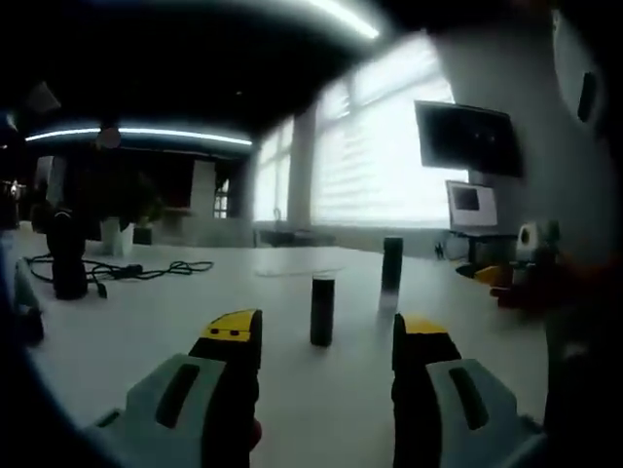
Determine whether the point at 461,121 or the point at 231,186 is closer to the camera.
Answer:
point at 461,121
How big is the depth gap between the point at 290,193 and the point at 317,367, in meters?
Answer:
2.66
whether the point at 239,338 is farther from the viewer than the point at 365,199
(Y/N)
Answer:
N.
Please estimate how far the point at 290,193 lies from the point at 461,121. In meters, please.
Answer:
2.36
